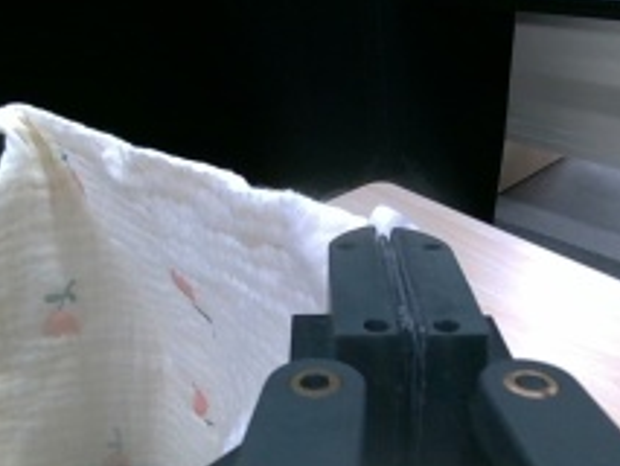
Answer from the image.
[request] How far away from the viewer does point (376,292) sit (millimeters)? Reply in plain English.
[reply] The distance between the lens and point (376,292) is 89mm.
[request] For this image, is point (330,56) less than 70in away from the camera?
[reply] yep
